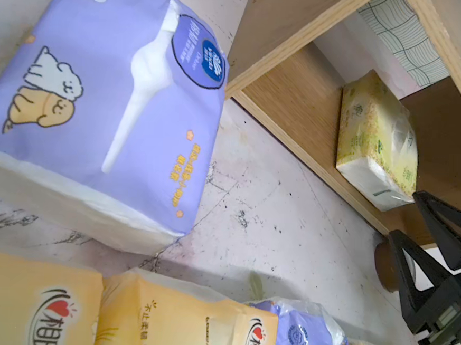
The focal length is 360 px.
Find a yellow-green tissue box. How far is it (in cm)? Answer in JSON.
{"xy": [377, 148], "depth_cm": 36.4}
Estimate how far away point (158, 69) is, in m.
0.188
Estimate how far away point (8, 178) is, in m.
0.147
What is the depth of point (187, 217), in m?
0.186
